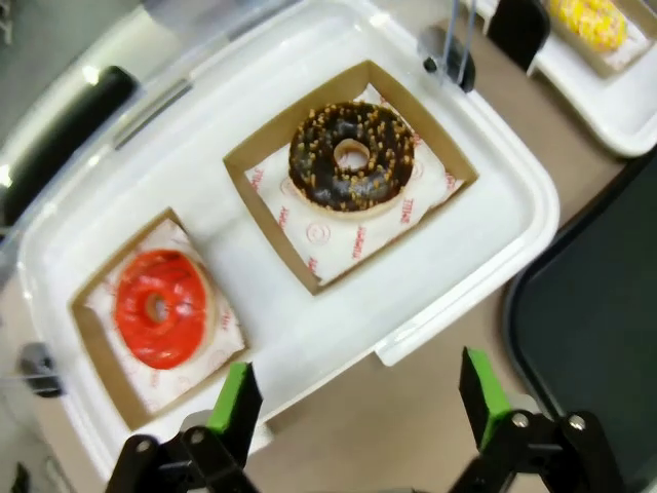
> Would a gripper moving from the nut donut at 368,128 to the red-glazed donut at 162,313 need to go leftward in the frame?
Yes.
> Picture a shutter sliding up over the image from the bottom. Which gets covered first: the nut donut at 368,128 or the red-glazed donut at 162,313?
The red-glazed donut.
